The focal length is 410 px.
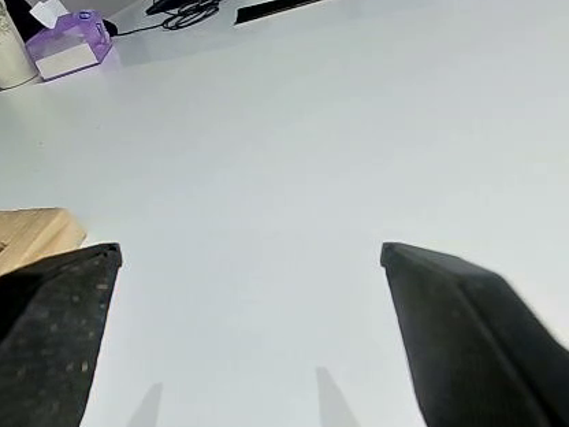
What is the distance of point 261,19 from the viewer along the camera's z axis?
584 mm

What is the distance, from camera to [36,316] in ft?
0.219

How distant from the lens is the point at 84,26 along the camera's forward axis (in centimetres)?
62.1

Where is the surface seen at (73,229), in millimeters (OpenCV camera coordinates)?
(-133, 10, 255)

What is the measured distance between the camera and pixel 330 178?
0.239m

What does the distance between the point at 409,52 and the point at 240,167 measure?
185 millimetres

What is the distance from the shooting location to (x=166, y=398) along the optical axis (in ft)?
0.495

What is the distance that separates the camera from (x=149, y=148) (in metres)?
0.341

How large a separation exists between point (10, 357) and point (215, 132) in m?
0.286

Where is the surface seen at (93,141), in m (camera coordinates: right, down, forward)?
(-0.180, -0.068, 0.386)

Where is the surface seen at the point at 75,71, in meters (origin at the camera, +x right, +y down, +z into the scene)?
(-0.325, -0.220, 0.642)

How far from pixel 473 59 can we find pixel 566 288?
215mm

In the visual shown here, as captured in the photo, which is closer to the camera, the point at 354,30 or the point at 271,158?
the point at 271,158

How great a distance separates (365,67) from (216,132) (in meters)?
0.135

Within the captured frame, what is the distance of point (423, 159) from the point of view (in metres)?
0.231

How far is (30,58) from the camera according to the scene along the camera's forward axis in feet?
2.237

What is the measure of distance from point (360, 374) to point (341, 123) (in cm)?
18.7

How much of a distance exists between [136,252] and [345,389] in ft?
0.472

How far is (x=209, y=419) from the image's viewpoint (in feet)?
0.460

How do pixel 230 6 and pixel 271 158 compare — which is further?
pixel 230 6

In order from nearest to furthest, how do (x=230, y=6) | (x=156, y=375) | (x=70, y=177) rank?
(x=156, y=375) → (x=70, y=177) → (x=230, y=6)

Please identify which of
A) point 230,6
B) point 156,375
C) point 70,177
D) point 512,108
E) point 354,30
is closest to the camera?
point 156,375
